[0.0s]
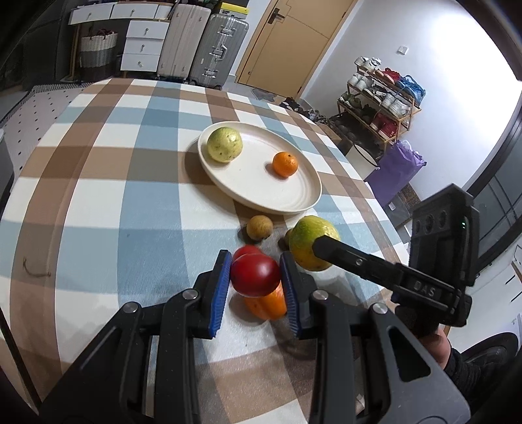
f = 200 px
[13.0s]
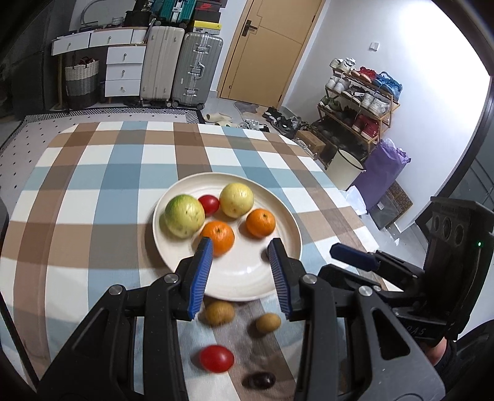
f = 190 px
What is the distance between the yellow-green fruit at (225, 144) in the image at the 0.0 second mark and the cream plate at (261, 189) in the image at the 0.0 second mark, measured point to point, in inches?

3.1 inches

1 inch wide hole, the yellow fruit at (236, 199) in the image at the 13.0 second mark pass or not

no

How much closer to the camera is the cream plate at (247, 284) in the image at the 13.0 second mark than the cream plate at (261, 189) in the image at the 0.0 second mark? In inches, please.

2.8 inches

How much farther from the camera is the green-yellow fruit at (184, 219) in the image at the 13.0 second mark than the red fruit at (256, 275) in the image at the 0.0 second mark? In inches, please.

3.5 inches

